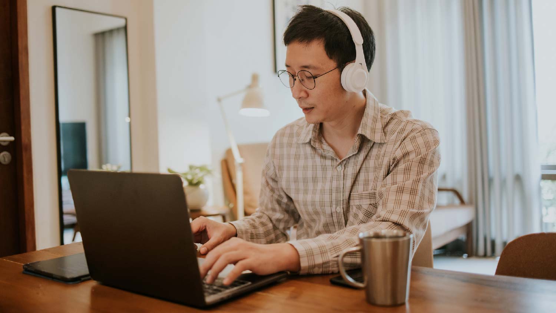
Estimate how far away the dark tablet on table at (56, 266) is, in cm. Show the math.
Endpoints: (23, 272), (86, 260)
Physical span ≈ 13.6 cm
Span in the image = √((86 − 23)² + (272 − 260)²) = 64 px
Focal length ≈ 490 px
Depth = focal length × physical span ÷ span in the image = 490 × 13.6 ÷ 64 = 104.1 cm
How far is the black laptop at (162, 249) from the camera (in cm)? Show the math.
Endpoints: (78, 225), (287, 275)
Physical span ≈ 36.7 cm
Span in the image = √((287 − 78)² + (275 − 225)²) = 215 px
Depth = focal length × physical span ÷ span in the image = 490 × 36.7 ÷ 215 = 83.6 cm
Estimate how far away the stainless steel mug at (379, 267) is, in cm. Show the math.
Endpoints: (380, 230), (380, 306)
Physical span ≈ 11.6 cm
Span in the image = 306 − 230 = 76 px
Depth = focal length × physical span ÷ span in the image = 490 × 11.6 ÷ 76 = 74.8 cm
